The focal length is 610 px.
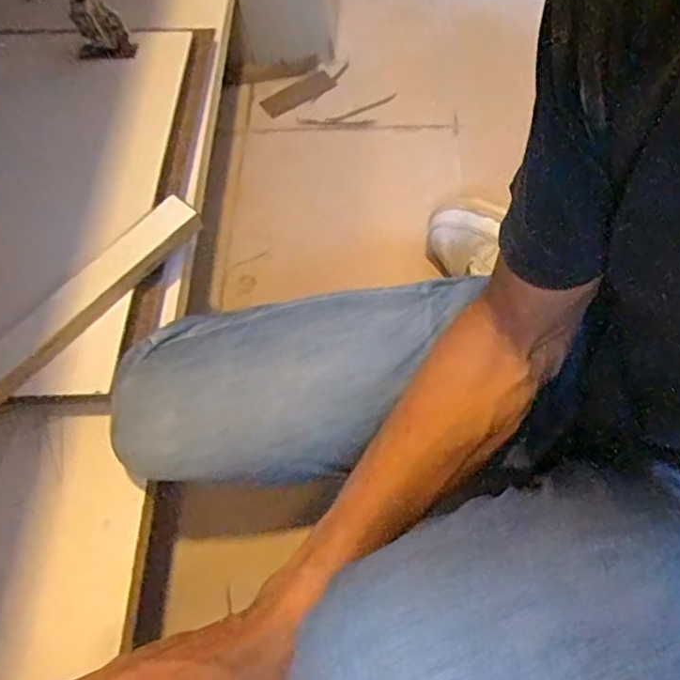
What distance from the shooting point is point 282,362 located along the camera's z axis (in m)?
0.452

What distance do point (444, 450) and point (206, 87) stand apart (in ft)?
1.766

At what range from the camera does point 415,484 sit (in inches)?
15.10

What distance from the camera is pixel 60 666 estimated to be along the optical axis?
0.516 m

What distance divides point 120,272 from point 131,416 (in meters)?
0.146

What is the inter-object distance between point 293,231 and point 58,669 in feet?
1.688

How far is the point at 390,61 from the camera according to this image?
0.972 meters

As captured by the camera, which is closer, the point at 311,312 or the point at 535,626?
the point at 535,626

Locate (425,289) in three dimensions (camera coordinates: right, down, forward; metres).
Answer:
(0.073, -0.042, 0.505)

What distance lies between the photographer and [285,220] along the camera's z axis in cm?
81.4

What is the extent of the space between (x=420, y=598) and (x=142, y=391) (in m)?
0.322

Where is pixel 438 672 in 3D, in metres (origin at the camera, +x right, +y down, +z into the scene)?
(0.032, 0.105, 0.198)

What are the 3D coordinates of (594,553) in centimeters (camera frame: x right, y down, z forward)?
(10.3, 8.6, 24.1)

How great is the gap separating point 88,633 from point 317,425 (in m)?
0.251

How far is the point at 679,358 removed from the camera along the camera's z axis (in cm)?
30.1

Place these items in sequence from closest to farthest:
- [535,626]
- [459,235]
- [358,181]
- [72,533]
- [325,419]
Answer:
[535,626]
[325,419]
[72,533]
[459,235]
[358,181]

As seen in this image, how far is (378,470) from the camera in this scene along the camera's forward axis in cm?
39.2

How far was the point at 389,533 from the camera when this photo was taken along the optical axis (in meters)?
0.372

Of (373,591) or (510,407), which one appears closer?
(373,591)

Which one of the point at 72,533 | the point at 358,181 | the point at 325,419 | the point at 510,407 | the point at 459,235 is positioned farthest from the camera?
the point at 358,181

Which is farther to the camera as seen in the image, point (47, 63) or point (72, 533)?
point (47, 63)

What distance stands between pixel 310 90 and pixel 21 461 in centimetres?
64.9

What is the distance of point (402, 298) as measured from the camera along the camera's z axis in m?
0.493
